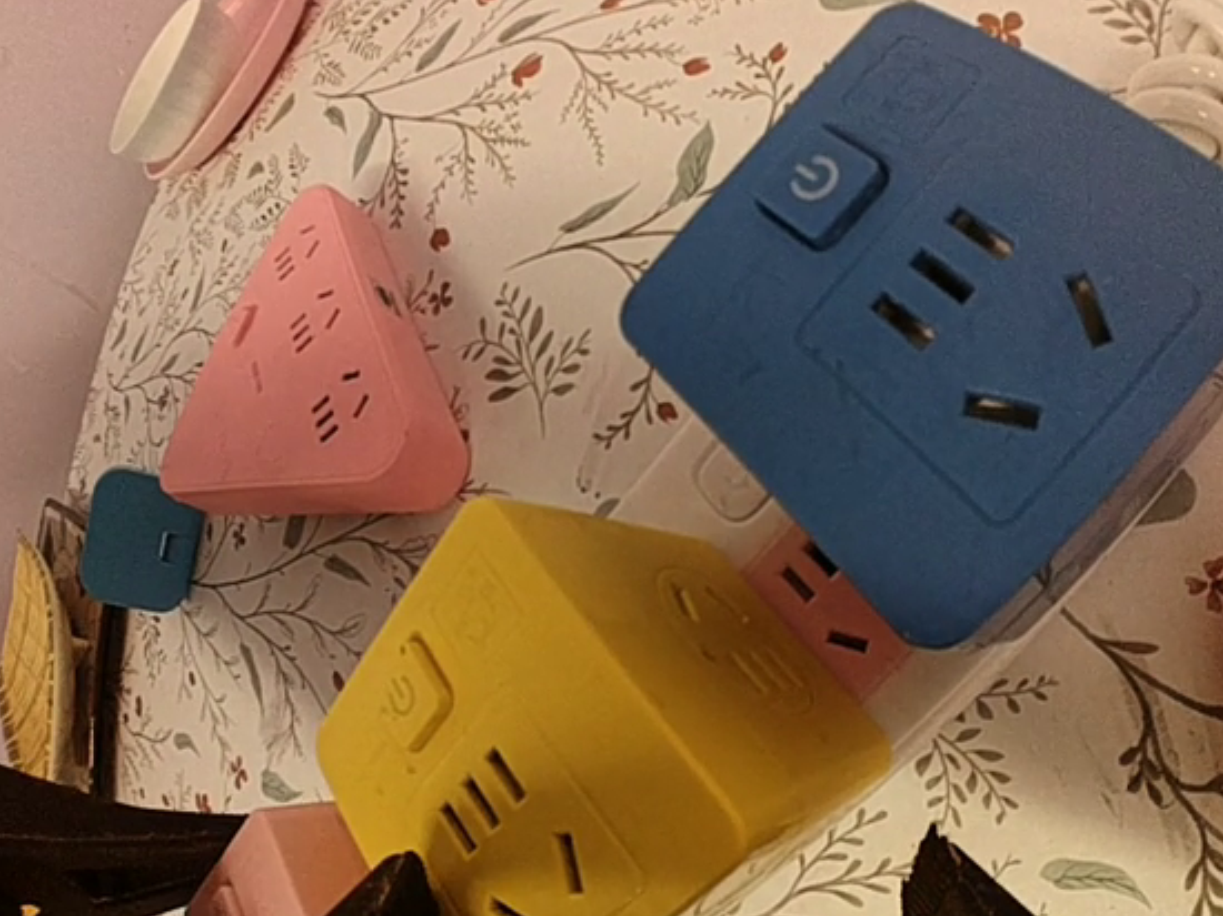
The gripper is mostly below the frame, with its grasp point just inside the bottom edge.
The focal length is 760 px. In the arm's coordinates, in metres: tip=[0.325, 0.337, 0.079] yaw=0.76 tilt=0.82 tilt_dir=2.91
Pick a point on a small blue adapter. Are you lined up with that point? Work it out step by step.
Small blue adapter: pixel (961, 310)
Going straight down, the gripper lands at: (671, 892)
Offset right in the image ≈ 0.045 m
Offset up in the image ≈ 0.065 m
Image right, in the arm's axes = (cos(yaw), sin(yaw)) = (cos(0.76), sin(0.76)) = (0.725, 0.689)
Image up, in the arm's axes = (-sin(yaw), cos(yaw)) = (-0.689, 0.725)
Move = offset right × image right + offset up × image up = 0.045 × (0.725, 0.689) + 0.065 × (-0.689, 0.725) = (-0.012, 0.078) m
New position = tip + move = (0.325, 0.337) + (-0.012, 0.078) = (0.313, 0.415) m
Length of the move = √((-0.012)² + 0.078²) = 0.079 m
Lined up (within 0.02 m)? 0.079 ≥ 0.02, so no
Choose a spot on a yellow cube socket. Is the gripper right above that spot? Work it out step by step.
Yellow cube socket: pixel (581, 719)
Going straight down, the gripper lands at: (671, 892)
Offset right in the image ≈ -0.001 m
Offset up in the image ≈ 0.025 m
Image right, in the arm's axes = (cos(yaw), sin(yaw)) = (cos(0.76), sin(0.76)) = (0.725, 0.689)
Image up, in the arm's axes = (-sin(yaw), cos(yaw)) = (-0.689, 0.725)
Move = offset right × image right + offset up × image up = -0.001 × (0.725, 0.689) + 0.025 × (-0.689, 0.725) = (-0.018, 0.017) m
New position = tip + move = (0.325, 0.337) + (-0.018, 0.017) = (0.307, 0.354) m
Length of the move = √((-0.018)² + 0.017²) = 0.025 m
Lined up (within 0.02 m)? 0.025 ≥ 0.02, so no
